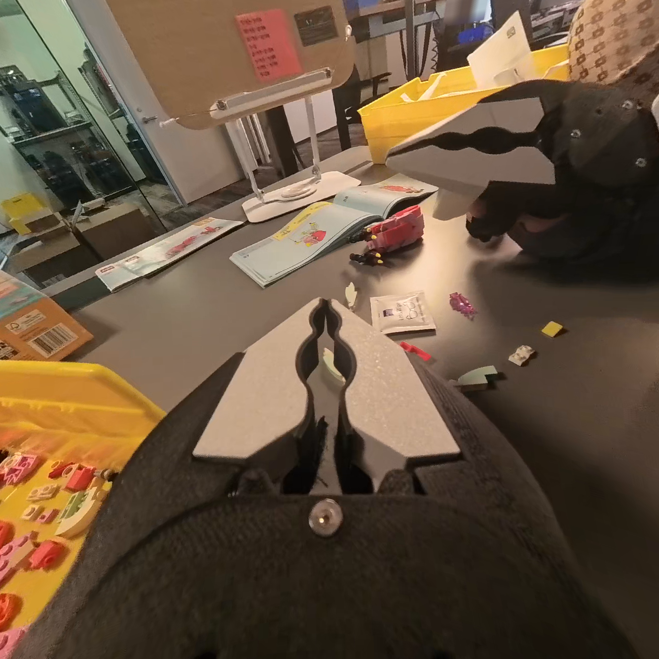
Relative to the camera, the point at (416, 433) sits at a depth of 69 millimeters.
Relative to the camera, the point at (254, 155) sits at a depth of 4396 millimeters.
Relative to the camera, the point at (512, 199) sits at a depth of 172 millimeters.
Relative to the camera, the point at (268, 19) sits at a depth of 420 millimeters.
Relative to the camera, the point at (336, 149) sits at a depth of 3833 millimeters.
